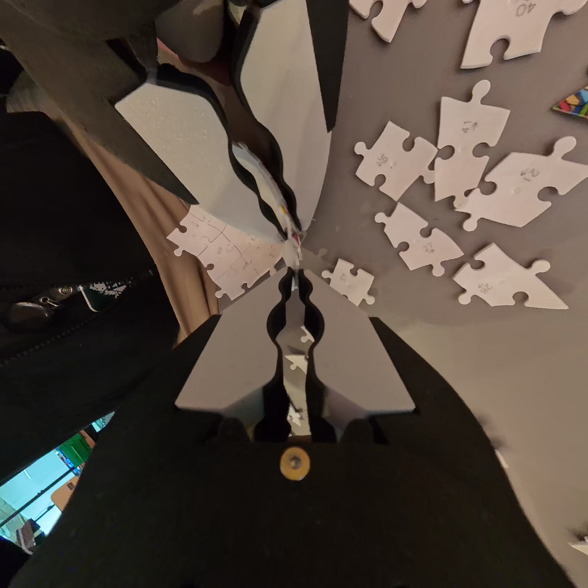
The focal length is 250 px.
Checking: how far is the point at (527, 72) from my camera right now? 0.090 metres
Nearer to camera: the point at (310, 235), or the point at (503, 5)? the point at (503, 5)
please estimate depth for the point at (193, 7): 0.076 metres
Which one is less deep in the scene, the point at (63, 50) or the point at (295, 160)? the point at (63, 50)
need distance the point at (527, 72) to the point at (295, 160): 0.089 metres
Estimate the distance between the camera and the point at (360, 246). 0.150 metres
